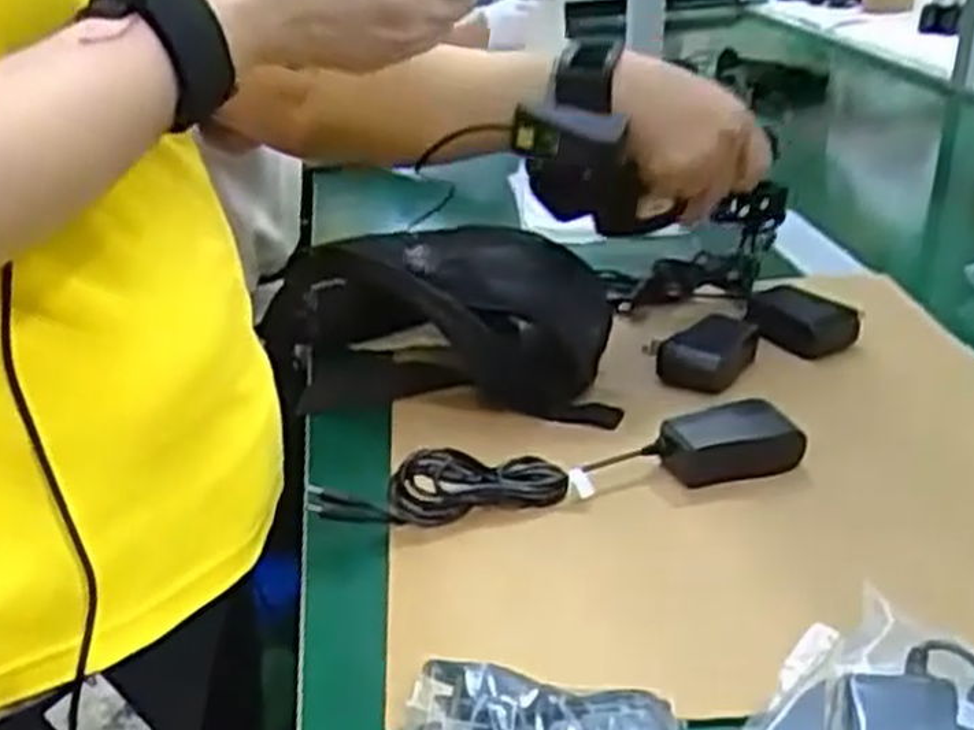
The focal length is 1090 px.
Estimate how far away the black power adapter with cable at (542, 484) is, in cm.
59.0
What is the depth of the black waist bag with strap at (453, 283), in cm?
76.5
